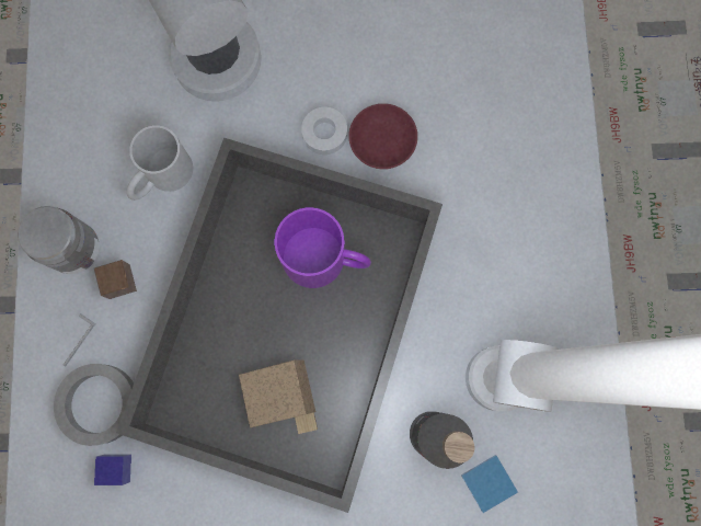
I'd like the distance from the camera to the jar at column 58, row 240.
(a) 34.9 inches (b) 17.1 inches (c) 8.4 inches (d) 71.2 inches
a
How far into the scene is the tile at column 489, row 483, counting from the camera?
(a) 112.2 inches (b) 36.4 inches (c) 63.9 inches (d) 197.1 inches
b
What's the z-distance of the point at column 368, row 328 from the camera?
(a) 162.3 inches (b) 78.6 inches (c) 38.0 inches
c
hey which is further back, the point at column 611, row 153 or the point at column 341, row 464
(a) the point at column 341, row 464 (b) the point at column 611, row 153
b
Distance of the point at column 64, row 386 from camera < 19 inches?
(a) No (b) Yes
a
